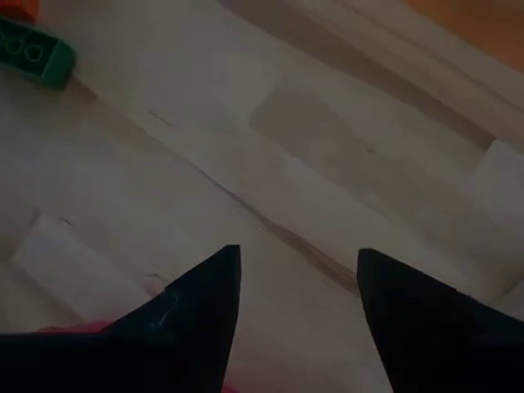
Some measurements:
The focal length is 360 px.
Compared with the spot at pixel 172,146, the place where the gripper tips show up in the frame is lower.
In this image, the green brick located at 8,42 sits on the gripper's left.
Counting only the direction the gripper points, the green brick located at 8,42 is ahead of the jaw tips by 176 mm.
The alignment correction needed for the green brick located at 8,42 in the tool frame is 196 mm to the left and 72 mm up.
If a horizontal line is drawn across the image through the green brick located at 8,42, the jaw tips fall below it.
